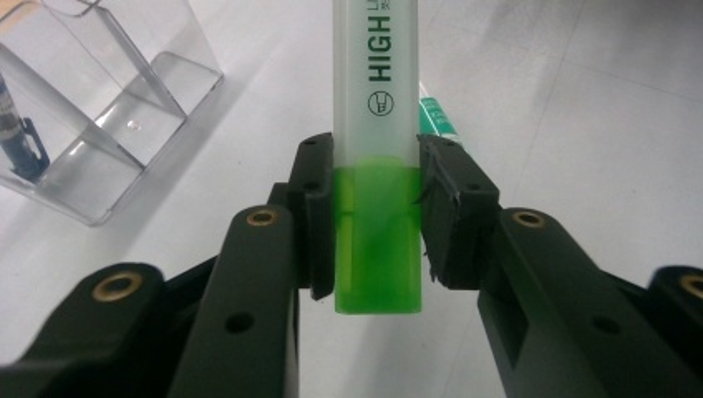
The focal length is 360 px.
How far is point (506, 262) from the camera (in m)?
0.07
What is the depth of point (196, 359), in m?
0.05
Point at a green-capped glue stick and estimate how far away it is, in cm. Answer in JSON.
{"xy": [377, 171], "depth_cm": 9.3}
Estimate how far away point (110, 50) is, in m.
0.17
